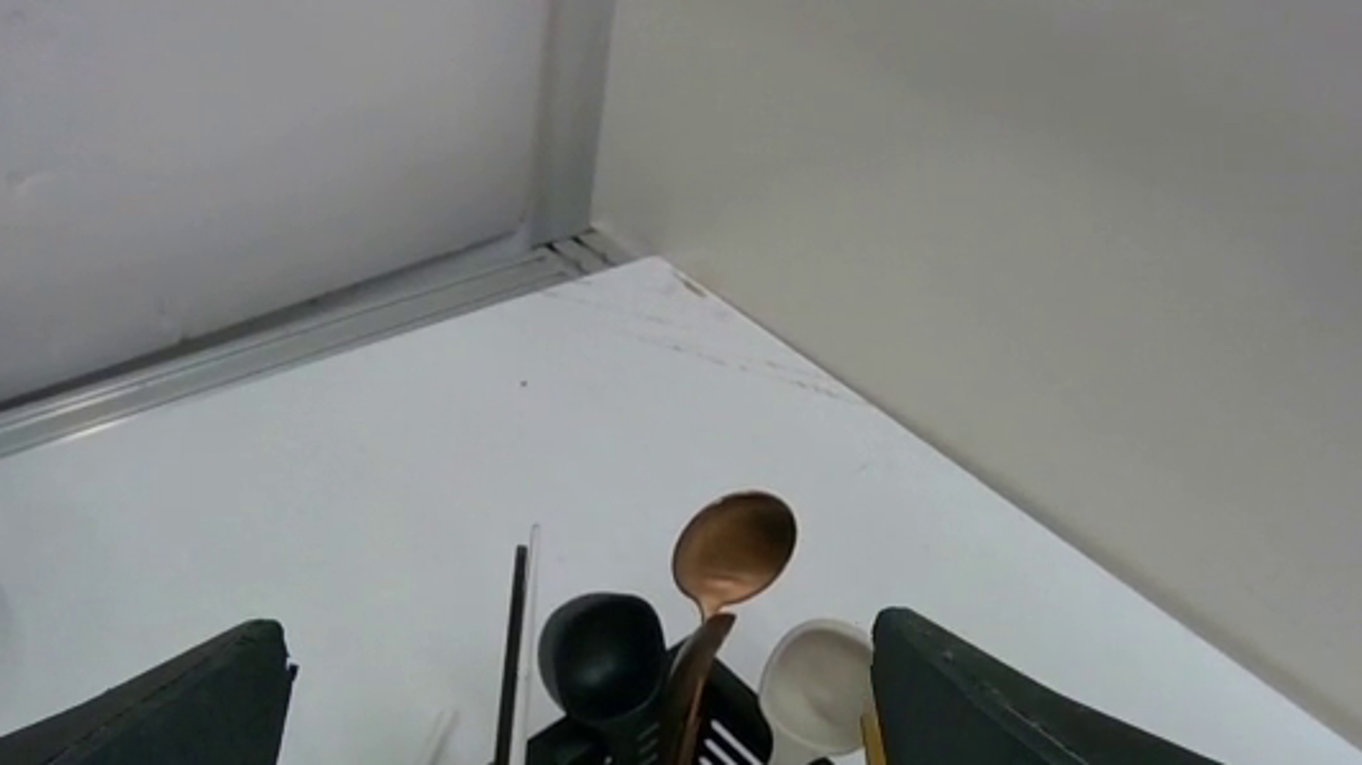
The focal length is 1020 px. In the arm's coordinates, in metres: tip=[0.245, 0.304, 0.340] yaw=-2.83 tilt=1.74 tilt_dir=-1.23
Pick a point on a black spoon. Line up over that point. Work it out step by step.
Black spoon: pixel (600, 656)
Going straight down, the gripper lands: below the picture
Gap right in the picture ~ 0.023 m
Gap up in the picture ~ 0.142 m
Picture right, in the arm's axes = (cos(yaw), sin(yaw)) = (cos(-2.83), sin(-2.83)) = (-0.952, -0.307)
Picture up, in the arm's axes = (-sin(yaw), cos(yaw)) = (0.307, -0.952)
Move = gap right * picture right + gap up * picture up = 0.023 * (-0.952, -0.307) + 0.142 * (0.307, -0.952) = (0.022, -0.142) m
New position = tip + move = (0.245, 0.304) + (0.022, -0.142) = (0.267, 0.162) m
Distance to move = sqrt(0.022**2 + (-0.142)**2) = 0.144 m
Lined up already (within 0.02 m)? 0.144 >= 0.02, so no
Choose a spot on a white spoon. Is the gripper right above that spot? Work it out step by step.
White spoon: pixel (817, 674)
Going straight down, the gripper lands: below the picture
Gap right in the picture ~ 0.099 m
Gap up in the picture ~ 0.135 m
Picture right, in the arm's axes = (cos(yaw), sin(yaw)) = (cos(-2.83), sin(-2.83)) = (-0.952, -0.307)
Picture up, in the arm's axes = (-sin(yaw), cos(yaw)) = (0.307, -0.952)
Move = gap right * picture right + gap up * picture up = 0.099 * (-0.952, -0.307) + 0.135 * (0.307, -0.952) = (-0.053, -0.159) m
New position = tip + move = (0.245, 0.304) + (-0.053, -0.159) = (0.192, 0.145) m
Distance to move = sqrt((-0.053)**2 + (-0.159)**2) = 0.168 m
Lined up (within 0.02 m)? 0.168 >= 0.02, so no
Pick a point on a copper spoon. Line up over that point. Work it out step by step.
Copper spoon: pixel (730, 553)
Going straight down, the gripper lands: below the picture
Gap right in the picture ~ 0.068 m
Gap up in the picture ~ 0.177 m
Picture right, in the arm's axes = (cos(yaw), sin(yaw)) = (cos(-2.83), sin(-2.83)) = (-0.952, -0.307)
Picture up, in the arm's axes = (-sin(yaw), cos(yaw)) = (0.307, -0.952)
Move = gap right * picture right + gap up * picture up = 0.068 * (-0.952, -0.307) + 0.177 * (0.307, -0.952) = (-0.010, -0.189) m
New position = tip + move = (0.245, 0.304) + (-0.010, -0.189) = (0.235, 0.115) m
Distance to move = sqrt((-0.010)**2 + (-0.189)**2) = 0.189 m
Lined up already (within 0.02 m)? 0.189 >= 0.02, so no
